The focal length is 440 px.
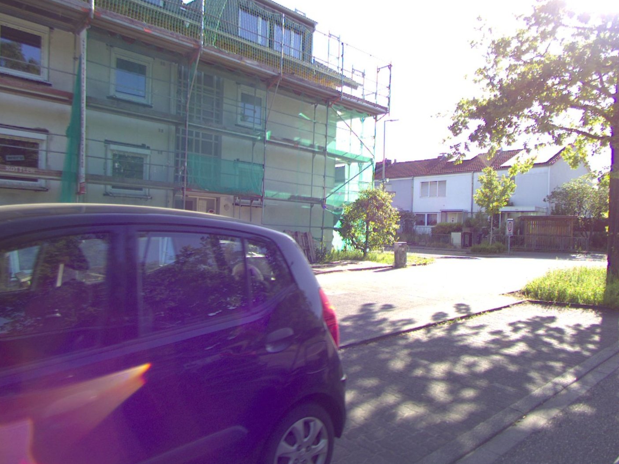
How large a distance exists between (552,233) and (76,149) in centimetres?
2742

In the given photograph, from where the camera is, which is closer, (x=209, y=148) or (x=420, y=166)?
(x=209, y=148)

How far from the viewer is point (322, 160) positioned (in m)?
18.8

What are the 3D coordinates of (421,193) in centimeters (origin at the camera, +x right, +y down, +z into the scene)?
(1046, -346, 4167)

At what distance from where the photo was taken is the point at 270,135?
15628 mm

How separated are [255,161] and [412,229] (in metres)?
25.7

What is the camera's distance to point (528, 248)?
2844cm

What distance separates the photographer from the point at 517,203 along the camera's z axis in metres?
32.9

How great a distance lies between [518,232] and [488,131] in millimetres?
19654

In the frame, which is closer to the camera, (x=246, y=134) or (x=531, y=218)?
(x=246, y=134)

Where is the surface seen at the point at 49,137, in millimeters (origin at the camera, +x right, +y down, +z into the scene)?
(-7053, -2468, 11597)

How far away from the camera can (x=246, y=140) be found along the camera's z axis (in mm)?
16022

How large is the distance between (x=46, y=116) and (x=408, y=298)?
411 inches

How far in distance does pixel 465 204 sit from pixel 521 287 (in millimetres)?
29445

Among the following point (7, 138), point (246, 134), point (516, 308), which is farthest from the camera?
point (246, 134)

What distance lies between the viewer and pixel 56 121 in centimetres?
1171

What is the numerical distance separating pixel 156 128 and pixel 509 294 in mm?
10862

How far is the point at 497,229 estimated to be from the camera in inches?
1190

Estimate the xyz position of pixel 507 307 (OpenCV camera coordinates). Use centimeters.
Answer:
(361, 132, 819)

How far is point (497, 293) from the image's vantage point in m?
9.32

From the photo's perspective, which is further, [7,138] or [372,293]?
[7,138]

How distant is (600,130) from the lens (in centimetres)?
1299

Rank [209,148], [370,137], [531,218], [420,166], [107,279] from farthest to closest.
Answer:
[420,166]
[531,218]
[370,137]
[209,148]
[107,279]
